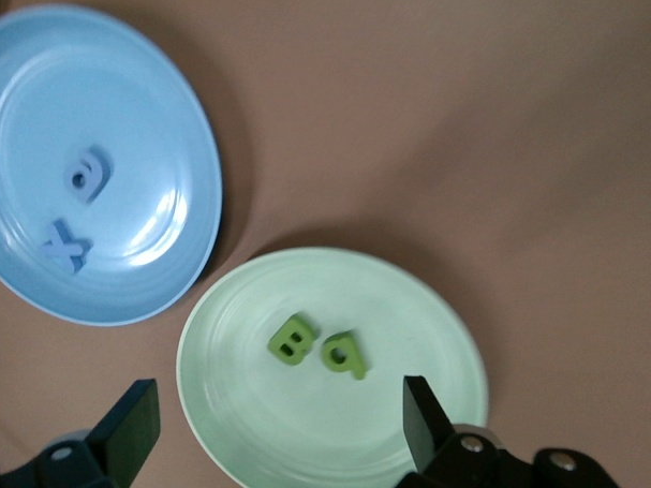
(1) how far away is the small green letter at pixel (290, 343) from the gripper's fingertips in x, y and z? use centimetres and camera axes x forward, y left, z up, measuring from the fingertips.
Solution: 10.9, 0.2, -1.4
